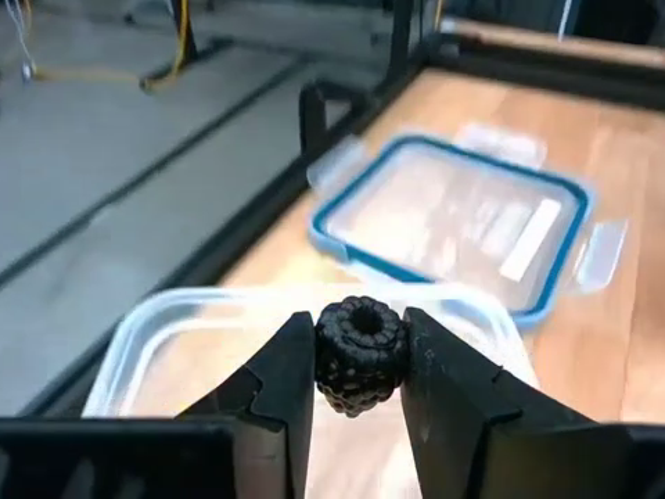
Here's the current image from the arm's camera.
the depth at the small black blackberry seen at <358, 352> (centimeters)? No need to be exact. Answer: 9 centimeters
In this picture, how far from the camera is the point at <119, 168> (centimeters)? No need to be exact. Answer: 195 centimeters
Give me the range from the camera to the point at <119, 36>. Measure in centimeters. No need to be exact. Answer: 309 centimeters
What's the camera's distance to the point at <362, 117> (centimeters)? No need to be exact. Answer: 43 centimeters
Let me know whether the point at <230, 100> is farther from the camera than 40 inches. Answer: Yes
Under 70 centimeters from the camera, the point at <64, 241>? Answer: No
